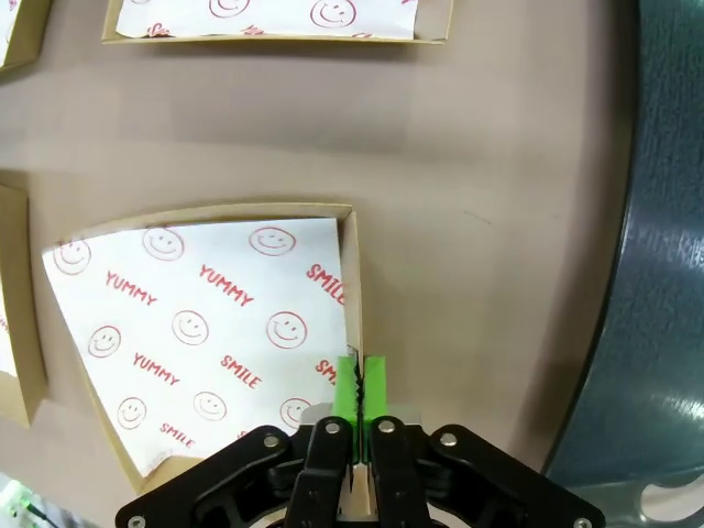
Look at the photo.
**Question:** What distance separates point (629, 37) from the camera? Tell me briefly.
**Answer:** The depth is 12.8 cm.

**Question:** camera to the cardboard box located at (219, 207) distance pls
Tell me briefly.
**Answer:** I'd say 15.5 cm.

**Question:** Check whether point (407, 453) lies at a greater depth than point (102, 337).
**Answer:** No.

**Question:** How far back from the lens is point (145, 118)? Tell me briefly.
**Answer:** Roughly 15.1 cm from the viewpoint.

**Question:** Depth estimate for point (347, 43), please. Tell me briefly.
**Answer:** Looks like 14.0 cm.

